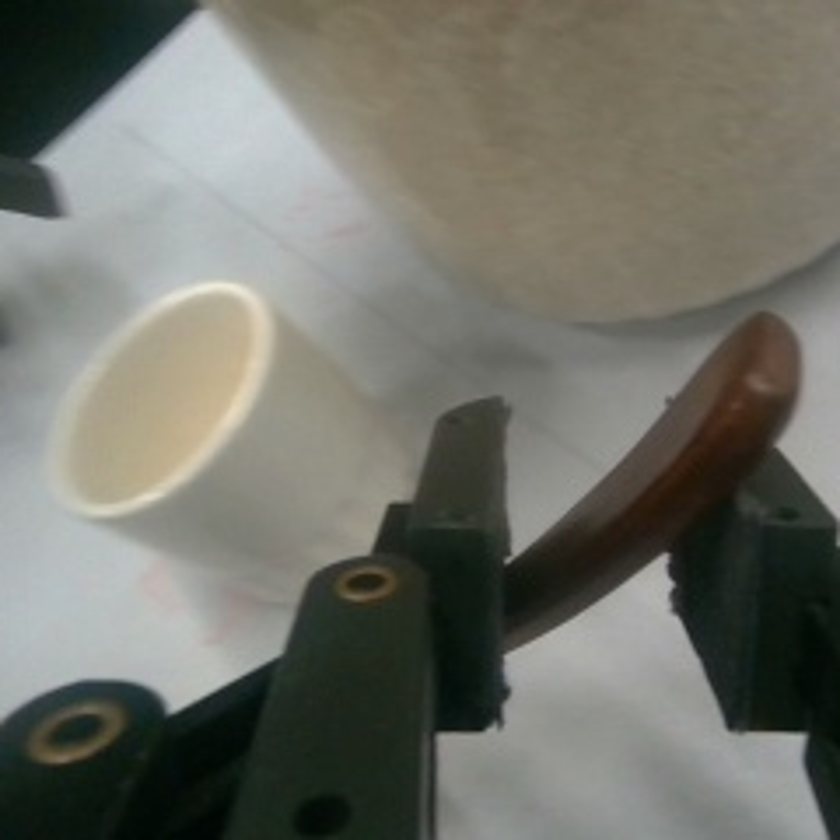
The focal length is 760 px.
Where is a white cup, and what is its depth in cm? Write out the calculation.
Position in the image: (225, 453)
Edge pixels: (149, 544), (319, 354)
Size in pixels = √((319 - 149)² + (544 - 354)²) = 255 px
Real size ≈ 5.7 cm
Distance from the camera = focal length × real size / size in pixels = 760 × 5.7 / 255 = 17.0 cm
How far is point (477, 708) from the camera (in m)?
0.078
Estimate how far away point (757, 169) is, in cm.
15.0
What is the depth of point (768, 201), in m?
0.157
